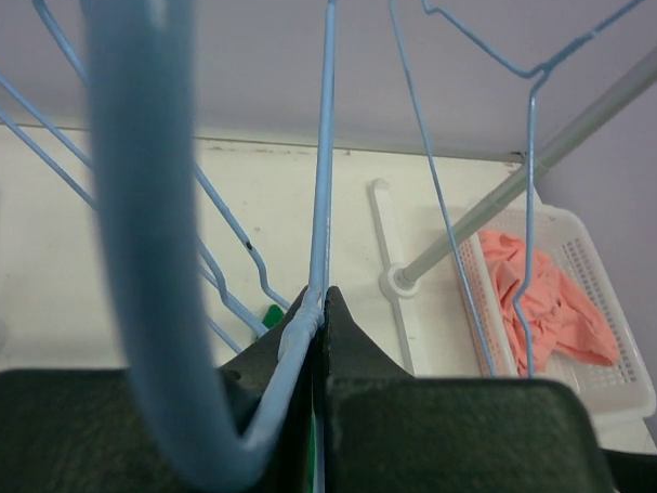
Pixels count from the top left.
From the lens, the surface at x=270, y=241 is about 62.3 centimetres away.
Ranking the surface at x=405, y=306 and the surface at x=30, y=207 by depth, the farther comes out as the surface at x=405, y=306.
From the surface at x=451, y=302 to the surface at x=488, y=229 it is 14.1 centimetres.
